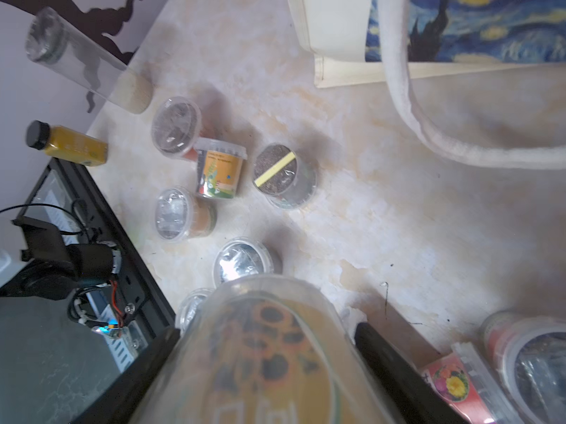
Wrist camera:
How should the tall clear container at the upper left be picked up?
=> Grip it gently around the middle of its body and keep it upright so that it doesn't tip over.
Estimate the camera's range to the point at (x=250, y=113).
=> Maybe 352mm.
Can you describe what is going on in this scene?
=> A gripper is holding a container close to the camera above a pale, mottled tabletop. Several small jars and a tall clear container stand on the table, and part of a bag with a swirling painted picture and a white handle is at the top. Some electronics and wiring can be seen beyond the table on the left.
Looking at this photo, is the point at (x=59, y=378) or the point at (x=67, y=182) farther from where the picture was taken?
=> Farther: the point at (x=67, y=182)
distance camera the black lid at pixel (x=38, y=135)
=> It's 352mm away.
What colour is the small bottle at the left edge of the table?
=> The small bottle is yellow.
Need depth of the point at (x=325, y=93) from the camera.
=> Looks like 318mm.
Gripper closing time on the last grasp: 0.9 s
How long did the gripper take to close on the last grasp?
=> The gripper took 0.9 s to close.
